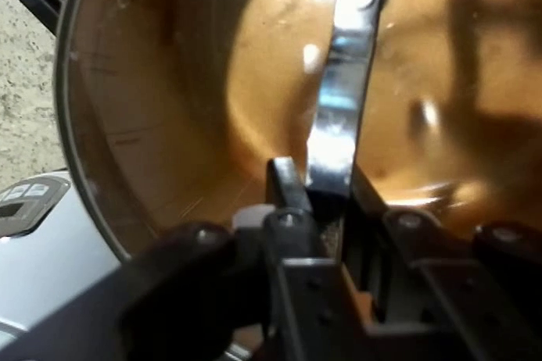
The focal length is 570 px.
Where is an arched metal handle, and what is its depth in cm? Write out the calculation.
Position in the image: (345, 79)
Edge pixels: (320, 80), (367, 87)
Size in the image = √((367 − 320)² + (87 − 80)²) = 48 px
Actual size ≈ 1.2 cm
Distance from the camera = focal length × actual size ÷ size in the image = 570 × 1.2 ÷ 48 = 14.2 cm
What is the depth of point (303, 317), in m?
0.09
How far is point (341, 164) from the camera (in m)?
0.15
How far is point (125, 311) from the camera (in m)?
0.10
